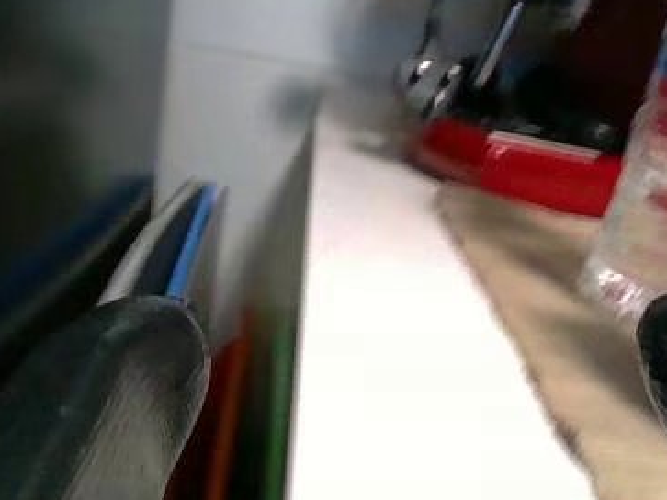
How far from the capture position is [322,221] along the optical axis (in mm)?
352

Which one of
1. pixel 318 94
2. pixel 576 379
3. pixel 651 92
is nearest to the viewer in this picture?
pixel 576 379

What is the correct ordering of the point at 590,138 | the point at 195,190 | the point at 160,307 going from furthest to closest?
the point at 195,190, the point at 590,138, the point at 160,307

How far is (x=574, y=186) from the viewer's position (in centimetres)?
46.2

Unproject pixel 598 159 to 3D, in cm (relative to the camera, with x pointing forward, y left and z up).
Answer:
(47.1, -17.1, 5.8)

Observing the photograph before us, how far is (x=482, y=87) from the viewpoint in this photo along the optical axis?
49.7 cm

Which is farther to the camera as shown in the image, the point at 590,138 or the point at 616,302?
the point at 590,138

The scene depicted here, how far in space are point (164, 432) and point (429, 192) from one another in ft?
1.207

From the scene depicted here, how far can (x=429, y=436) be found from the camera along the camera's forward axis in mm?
193

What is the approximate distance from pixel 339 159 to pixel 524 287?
0.197 metres

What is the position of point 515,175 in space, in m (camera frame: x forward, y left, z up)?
(0.458, -0.113, 0.046)

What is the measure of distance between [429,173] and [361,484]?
1.130 feet

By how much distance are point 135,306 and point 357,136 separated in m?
0.478

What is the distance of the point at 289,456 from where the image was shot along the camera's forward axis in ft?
0.573

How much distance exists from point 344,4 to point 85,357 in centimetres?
61.3

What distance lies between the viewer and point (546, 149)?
1.519ft

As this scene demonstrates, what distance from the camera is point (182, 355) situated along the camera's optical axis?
94 millimetres

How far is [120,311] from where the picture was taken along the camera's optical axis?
3.42 inches

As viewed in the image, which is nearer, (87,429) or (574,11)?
(87,429)

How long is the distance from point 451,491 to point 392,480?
1.4 cm

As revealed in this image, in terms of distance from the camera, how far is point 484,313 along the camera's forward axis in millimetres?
282

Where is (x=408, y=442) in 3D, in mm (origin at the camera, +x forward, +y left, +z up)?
(189, -19, -49)

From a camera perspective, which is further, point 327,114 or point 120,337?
point 327,114
